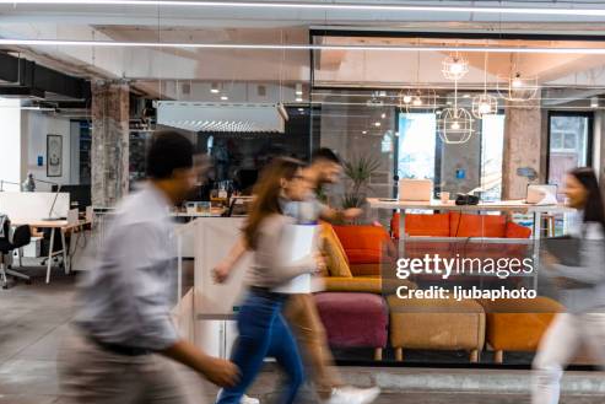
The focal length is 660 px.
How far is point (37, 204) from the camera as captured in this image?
10.1 metres

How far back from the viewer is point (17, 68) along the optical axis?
9014 mm

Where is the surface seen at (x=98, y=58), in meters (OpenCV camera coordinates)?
(-2.34, -1.65, 7.63)

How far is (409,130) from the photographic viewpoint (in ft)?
28.3

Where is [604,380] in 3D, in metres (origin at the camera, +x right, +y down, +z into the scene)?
(2.20, 1.30, 4.82)

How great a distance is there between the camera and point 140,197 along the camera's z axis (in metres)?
2.16

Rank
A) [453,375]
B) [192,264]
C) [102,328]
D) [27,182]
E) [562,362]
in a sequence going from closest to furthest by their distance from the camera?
[102,328] → [562,362] → [453,375] → [192,264] → [27,182]

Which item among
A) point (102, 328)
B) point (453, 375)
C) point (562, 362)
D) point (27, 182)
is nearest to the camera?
point (102, 328)

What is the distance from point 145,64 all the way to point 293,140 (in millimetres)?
3359

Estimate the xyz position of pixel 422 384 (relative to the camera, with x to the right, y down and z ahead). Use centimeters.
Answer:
(88, 133, 484)

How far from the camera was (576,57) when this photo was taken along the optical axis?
6.52 metres

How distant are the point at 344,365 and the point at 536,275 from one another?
1.63 metres

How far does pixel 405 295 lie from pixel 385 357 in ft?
1.65

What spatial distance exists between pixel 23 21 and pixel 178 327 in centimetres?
272

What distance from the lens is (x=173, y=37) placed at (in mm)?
5658

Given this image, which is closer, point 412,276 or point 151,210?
point 151,210

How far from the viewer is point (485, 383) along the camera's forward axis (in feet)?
15.8

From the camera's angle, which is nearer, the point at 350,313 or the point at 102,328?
the point at 102,328

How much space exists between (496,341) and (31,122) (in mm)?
11364

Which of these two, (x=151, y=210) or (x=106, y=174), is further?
(x=106, y=174)

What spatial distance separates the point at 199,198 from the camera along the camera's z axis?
10695 millimetres

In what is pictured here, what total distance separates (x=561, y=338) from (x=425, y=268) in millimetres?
1726

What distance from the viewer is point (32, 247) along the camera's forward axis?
35.4 ft
